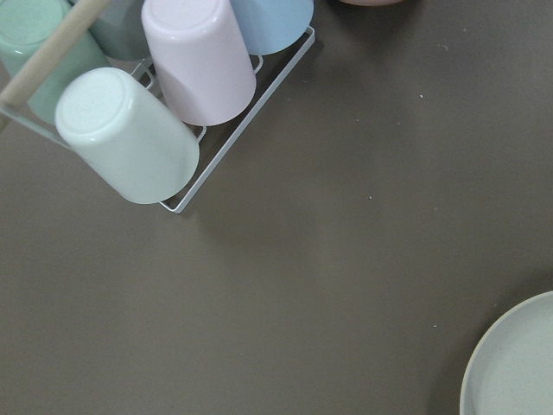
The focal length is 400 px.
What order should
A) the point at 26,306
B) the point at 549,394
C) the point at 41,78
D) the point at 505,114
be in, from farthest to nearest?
the point at 26,306
the point at 505,114
the point at 549,394
the point at 41,78

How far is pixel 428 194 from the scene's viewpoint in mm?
377

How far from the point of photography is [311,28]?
0.410 meters

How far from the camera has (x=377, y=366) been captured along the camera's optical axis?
35.9 centimetres

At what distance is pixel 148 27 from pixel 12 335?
1.109ft

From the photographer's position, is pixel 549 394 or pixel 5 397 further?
pixel 5 397

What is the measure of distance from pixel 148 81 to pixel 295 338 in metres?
0.301

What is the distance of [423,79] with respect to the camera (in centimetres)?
39.5

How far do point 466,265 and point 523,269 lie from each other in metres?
0.049

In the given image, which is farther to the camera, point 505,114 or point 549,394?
point 505,114

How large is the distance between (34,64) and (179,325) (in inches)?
9.83

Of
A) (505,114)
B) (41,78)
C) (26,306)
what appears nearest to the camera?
(41,78)

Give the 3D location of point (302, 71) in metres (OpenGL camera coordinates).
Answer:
(0.027, 0.142, -0.411)

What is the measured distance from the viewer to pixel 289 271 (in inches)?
15.00

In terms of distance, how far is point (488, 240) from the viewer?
0.365 m

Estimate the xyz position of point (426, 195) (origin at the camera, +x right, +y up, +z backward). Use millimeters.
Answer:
(140, 13, -378)

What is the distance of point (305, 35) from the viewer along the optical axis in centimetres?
41.2

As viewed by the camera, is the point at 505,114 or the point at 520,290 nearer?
the point at 520,290

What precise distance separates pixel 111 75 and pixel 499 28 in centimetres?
36.5

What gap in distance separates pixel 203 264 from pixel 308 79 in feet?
0.703

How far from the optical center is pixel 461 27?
0.399 m

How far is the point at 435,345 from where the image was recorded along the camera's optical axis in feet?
1.171

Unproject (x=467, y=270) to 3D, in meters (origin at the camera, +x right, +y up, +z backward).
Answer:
(0.172, -0.055, -0.364)
